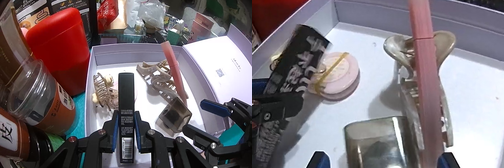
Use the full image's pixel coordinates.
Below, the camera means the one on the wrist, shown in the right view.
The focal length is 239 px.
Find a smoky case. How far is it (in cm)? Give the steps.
Position in the image: (383, 158)
Edge pixels: (348, 160), (416, 150)
Span in the image = sqrt((416 - 348)**2 + (160 - 150)**2) = 69 px
Real span ~ 4.3 cm
Distance from the camera = focal length * real span / span in the image = 239 * 4.3 / 69 = 14.9 cm
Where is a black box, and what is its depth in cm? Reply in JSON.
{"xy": [295, 77], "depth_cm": 16.5}
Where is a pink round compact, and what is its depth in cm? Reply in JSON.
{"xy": [338, 73], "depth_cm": 21.6}
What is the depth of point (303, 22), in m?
0.232
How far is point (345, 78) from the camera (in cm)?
21.2
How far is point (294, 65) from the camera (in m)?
0.161
